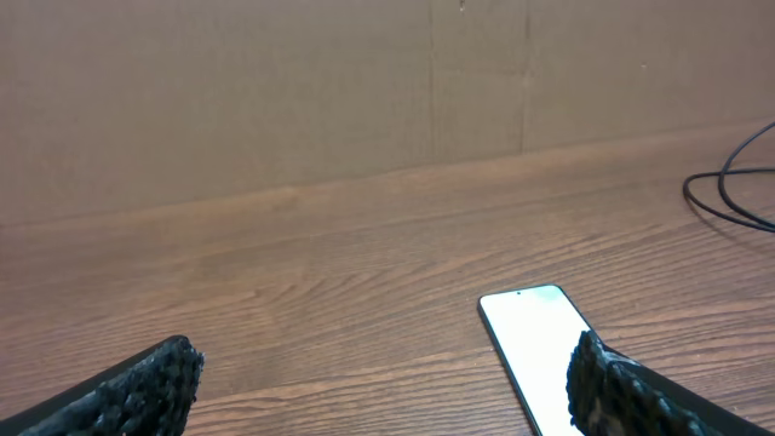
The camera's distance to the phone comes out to 31.8 cm.
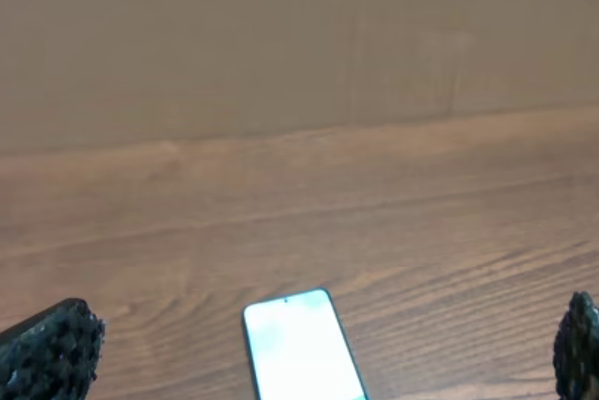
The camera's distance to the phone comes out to 35.5 cm.
